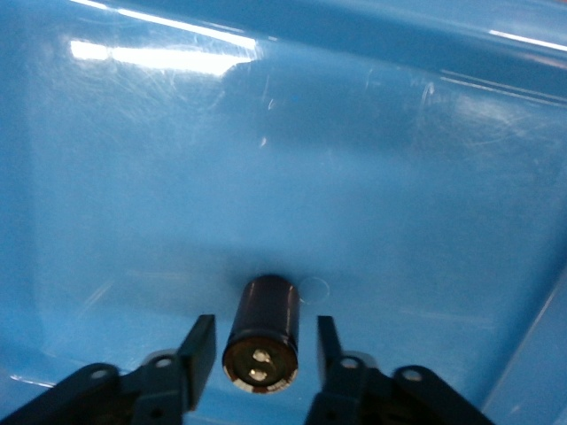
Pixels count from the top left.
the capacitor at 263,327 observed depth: 13.3 cm
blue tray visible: YES
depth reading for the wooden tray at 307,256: Wooden tray not found
